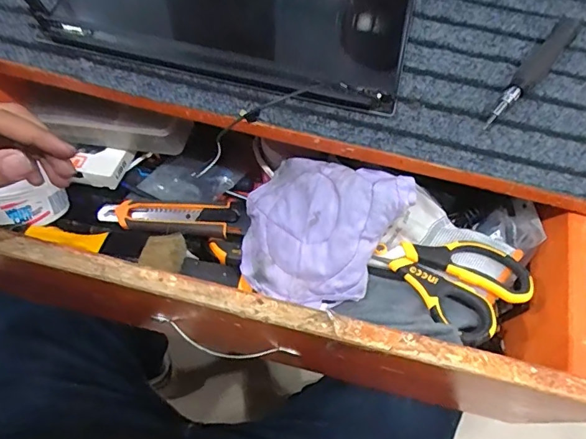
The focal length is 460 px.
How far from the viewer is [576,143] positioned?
0.384m

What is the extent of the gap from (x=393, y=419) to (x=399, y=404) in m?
0.017

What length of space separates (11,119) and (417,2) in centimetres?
36.9

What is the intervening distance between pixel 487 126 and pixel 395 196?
0.105 metres

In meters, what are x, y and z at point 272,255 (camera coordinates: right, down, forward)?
(-0.019, 0.032, 0.414)

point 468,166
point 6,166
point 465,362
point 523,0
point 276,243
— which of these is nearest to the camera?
point 6,166

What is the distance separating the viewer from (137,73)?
0.395 metres

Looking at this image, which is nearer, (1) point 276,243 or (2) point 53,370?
(1) point 276,243

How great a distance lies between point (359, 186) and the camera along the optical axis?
0.375 meters

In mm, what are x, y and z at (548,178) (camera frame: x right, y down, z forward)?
(204, -32, 366)

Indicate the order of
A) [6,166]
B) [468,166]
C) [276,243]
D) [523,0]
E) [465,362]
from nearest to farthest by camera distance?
1. [6,166]
2. [465,362]
3. [468,166]
4. [276,243]
5. [523,0]

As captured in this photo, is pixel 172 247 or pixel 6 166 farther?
pixel 172 247

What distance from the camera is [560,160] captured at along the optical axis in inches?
14.79

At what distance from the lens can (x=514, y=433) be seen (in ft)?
3.357

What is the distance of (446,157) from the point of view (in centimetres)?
37.4

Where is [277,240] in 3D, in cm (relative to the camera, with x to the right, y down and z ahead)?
(-1.4, 1.9, 41.3)

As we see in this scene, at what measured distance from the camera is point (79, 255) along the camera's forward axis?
32.9cm

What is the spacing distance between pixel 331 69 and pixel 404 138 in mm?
684

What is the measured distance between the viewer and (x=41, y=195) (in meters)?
0.448

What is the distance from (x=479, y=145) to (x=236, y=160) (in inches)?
10.50

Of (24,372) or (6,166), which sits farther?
(24,372)

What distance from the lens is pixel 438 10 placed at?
448mm

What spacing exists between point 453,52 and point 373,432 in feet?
1.259
